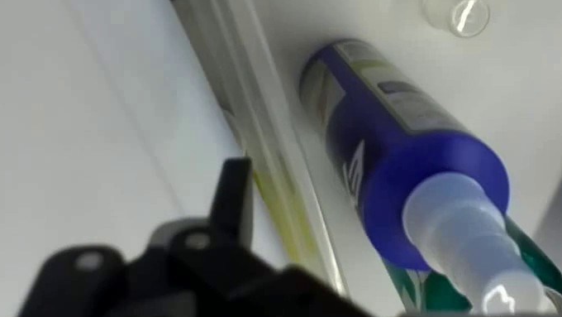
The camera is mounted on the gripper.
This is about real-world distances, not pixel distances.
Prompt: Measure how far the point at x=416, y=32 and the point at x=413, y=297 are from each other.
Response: About 5.5 inches

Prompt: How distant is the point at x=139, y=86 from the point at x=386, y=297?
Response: About 9.9 inches

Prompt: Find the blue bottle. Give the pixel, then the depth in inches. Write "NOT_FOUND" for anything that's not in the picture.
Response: x=404, y=152, 8.2 inches

